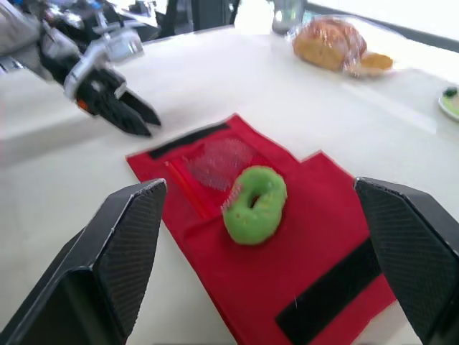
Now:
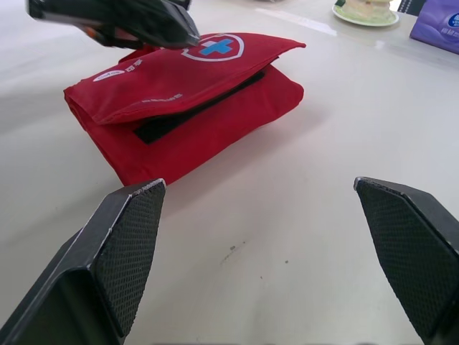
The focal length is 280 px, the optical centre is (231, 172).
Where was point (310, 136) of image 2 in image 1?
hidden
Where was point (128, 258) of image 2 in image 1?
on the gripper
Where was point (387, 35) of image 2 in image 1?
out of view
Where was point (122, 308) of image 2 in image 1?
on the gripper
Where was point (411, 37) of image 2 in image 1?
out of view
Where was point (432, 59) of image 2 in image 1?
out of view
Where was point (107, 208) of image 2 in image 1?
on the gripper
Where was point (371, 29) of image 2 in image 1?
out of view
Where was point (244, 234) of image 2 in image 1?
out of view
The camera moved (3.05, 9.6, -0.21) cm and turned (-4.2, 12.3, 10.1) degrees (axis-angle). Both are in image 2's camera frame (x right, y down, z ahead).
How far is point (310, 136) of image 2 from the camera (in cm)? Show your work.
Match in image 1: hidden, so can't triangulate
Depth by eye: about 28.0 cm
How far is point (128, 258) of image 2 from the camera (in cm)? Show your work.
Match in image 1: it moves with the camera, so can't triangulate
Depth by eye: about 6.9 cm
